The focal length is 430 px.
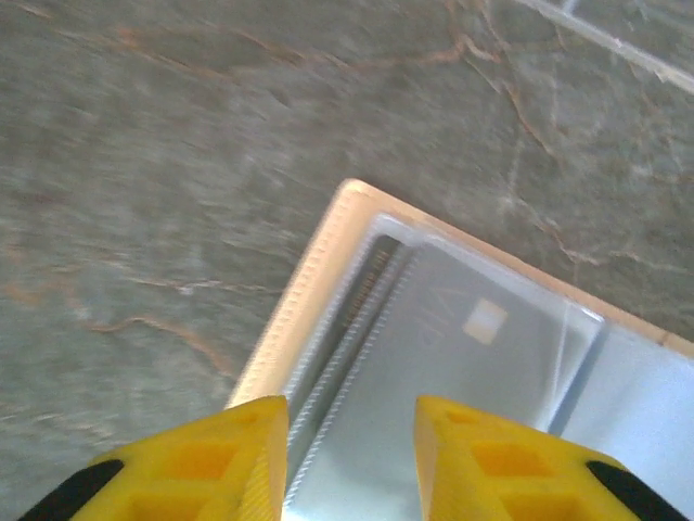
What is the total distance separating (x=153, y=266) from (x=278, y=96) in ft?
0.239

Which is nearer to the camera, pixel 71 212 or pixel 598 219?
pixel 598 219

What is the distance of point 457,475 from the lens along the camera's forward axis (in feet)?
0.199

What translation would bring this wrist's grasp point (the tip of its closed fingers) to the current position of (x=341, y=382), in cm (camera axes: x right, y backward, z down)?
(-0.3, -3.4, 0.2)

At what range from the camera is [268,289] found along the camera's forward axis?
13.9 centimetres

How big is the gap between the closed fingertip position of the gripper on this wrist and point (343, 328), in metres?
0.038

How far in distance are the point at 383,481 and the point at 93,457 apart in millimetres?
99

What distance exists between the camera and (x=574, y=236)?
126 millimetres

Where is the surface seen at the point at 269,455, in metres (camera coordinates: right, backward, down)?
(-0.014, -0.073, 0.034)

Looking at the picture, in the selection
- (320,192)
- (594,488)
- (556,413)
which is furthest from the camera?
(320,192)

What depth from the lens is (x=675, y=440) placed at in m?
0.112

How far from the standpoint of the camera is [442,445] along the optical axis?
0.227ft

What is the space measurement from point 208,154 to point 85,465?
11.4 cm

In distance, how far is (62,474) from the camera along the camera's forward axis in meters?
0.143

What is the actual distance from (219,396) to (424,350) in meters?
0.068

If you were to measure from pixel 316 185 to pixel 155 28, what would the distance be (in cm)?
8.7

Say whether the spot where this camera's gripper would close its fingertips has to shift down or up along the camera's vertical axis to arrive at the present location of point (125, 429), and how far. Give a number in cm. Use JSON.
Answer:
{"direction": "down", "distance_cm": 2.3}

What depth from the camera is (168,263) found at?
14.5cm

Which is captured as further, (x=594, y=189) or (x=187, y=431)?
(x=594, y=189)

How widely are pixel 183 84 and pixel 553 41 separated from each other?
4.95 inches

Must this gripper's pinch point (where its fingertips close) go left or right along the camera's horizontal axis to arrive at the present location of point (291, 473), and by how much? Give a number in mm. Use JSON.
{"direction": "left", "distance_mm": 18}

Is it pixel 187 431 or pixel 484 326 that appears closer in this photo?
pixel 187 431

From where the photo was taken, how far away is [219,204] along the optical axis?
0.145m

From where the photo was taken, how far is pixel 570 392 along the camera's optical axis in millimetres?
117

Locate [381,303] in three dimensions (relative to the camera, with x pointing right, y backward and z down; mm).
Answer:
(9, -127, 14)

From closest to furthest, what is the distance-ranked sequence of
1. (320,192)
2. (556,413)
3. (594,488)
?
(594,488) → (556,413) → (320,192)

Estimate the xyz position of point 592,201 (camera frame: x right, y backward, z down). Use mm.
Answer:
(73, -127, -17)
